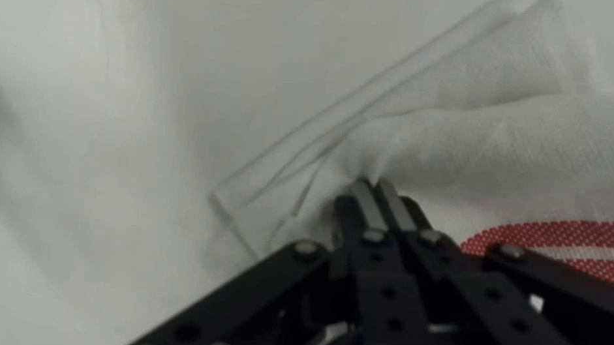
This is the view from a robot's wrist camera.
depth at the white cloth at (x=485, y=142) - 15.7 centimeters.
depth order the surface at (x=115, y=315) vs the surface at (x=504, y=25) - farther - The surface at (x=115, y=315).
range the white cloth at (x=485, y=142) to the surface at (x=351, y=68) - 5.5 centimeters.
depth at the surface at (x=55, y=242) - 19.0 centimeters.
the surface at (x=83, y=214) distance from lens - 18.8 centimeters.
